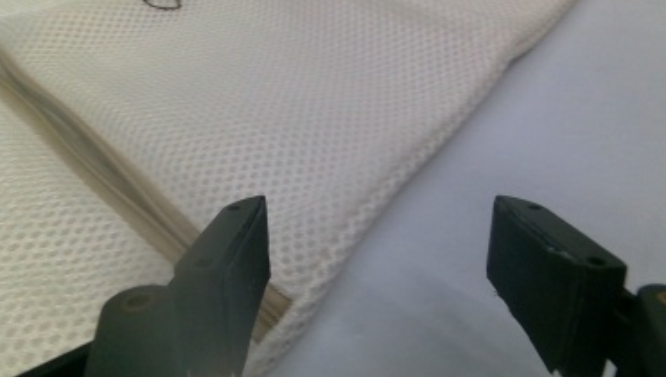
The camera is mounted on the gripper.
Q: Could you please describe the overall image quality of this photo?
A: Slightly soft and low resolution
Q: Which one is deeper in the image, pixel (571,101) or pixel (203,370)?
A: pixel (571,101)
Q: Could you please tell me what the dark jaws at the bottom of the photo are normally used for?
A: Gripping and holding objects
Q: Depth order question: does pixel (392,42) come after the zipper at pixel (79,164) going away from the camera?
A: Yes
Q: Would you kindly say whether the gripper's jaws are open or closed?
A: Open
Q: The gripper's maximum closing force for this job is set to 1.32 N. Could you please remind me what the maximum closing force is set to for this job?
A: The maximum closing force is set to 1.32 N.
